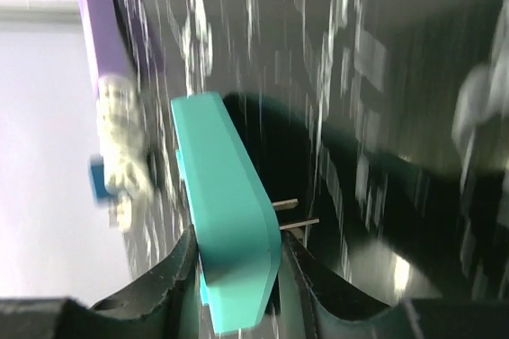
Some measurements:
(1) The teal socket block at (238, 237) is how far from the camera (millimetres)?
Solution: 126 millimetres
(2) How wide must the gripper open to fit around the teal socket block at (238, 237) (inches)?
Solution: 1.2 inches
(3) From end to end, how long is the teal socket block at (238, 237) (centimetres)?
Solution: 13.9 centimetres
